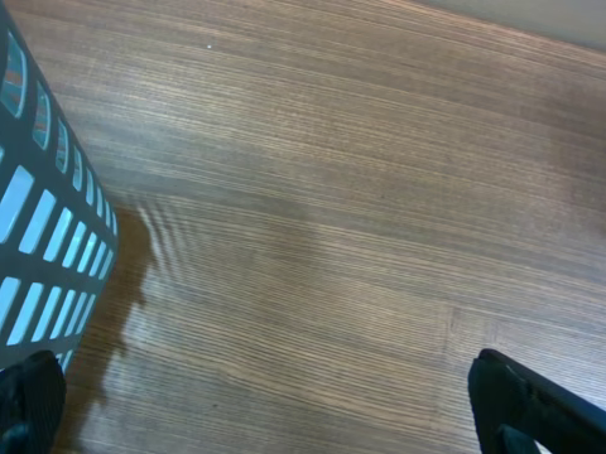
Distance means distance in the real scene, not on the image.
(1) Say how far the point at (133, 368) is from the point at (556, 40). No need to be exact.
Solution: Around 49 centimeters, point to point.
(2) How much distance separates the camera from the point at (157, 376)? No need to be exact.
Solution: 29 centimeters.
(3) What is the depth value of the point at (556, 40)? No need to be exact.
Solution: About 42 centimeters from the camera.
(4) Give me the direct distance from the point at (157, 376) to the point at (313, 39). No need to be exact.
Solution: Looks like 32 centimeters.
